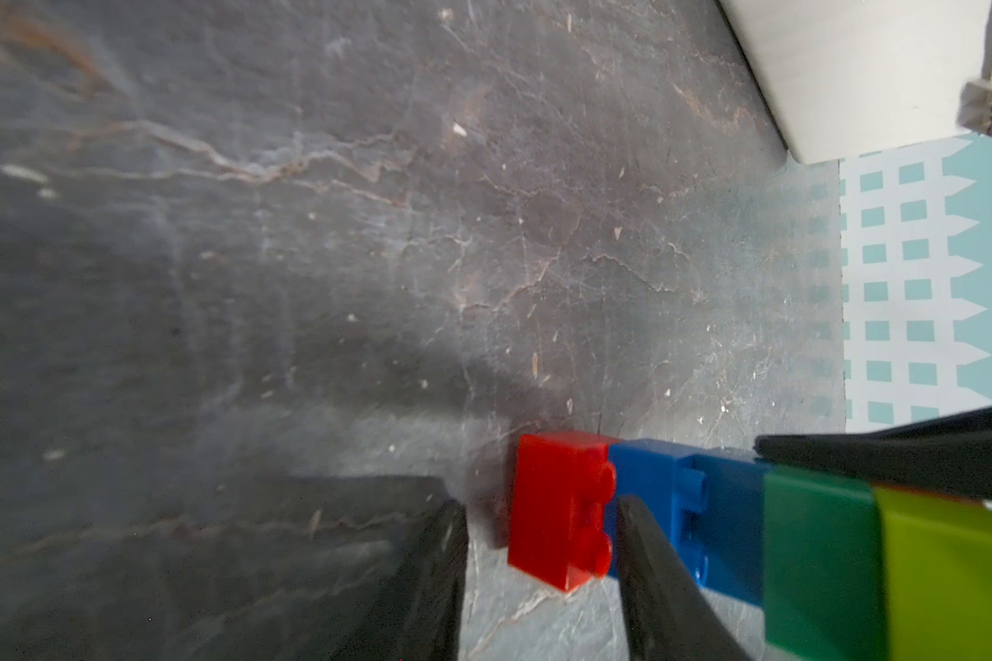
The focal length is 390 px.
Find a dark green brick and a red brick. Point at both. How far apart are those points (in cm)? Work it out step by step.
Dark green brick: at (821, 561), depth ~ 8.1 cm
Red brick: at (560, 506), depth ~ 9.9 cm
Gap in the image plane ~ 5.3 cm
Depth gap = 9.9 - 8.1 = 1.8 cm
Distance = sqrt(gap in the image plane**2 + depth gap**2) = sqrt(5.3**2 + 1.8**2) = 5.6 cm
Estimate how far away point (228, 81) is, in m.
0.069
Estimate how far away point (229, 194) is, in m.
0.068
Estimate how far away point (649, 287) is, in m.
0.174
